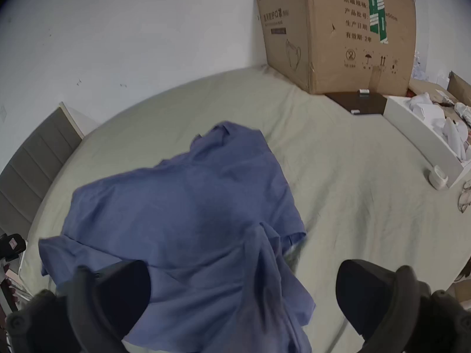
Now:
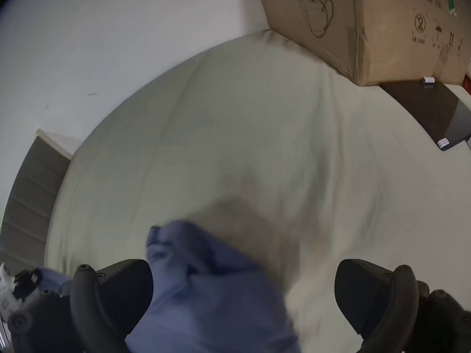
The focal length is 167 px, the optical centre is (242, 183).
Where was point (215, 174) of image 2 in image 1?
[234, 117]
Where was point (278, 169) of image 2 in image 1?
[264, 115]
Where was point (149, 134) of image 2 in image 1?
[187, 108]
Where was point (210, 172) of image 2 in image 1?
[232, 117]
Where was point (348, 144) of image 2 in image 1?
[296, 109]
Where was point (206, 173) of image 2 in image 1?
[229, 117]
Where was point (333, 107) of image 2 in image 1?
[292, 99]
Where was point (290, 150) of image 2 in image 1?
[270, 111]
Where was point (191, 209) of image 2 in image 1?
hidden
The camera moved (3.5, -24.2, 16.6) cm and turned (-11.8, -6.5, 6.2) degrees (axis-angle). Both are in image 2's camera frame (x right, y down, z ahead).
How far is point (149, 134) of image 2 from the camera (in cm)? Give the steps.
In image 1: (187, 108)
Lens distortion: too large to triangulate
Depth by eye ≈ 32.1 cm
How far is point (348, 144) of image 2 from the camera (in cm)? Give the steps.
In image 1: (296, 109)
Lens distortion: too large to triangulate
Depth by eye ≈ 16.5 cm
